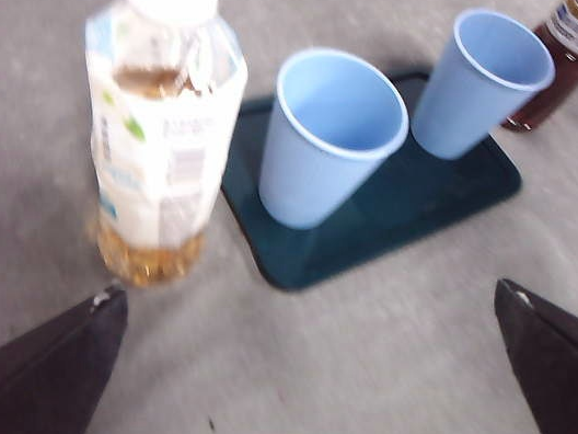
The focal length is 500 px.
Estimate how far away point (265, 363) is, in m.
0.31
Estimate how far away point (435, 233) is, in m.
0.41
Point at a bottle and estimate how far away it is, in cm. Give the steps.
Position in the image: (166, 66)
Endpoints: (92, 106), (240, 99)
Span in the image = √((240 - 92)² + (106 - 99)²) = 148 px
Physical span ≈ 5.8 cm
Distance = focal length · physical span / span in the image = 500 · 5.8 / 148 = 19.6 cm
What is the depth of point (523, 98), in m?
0.38
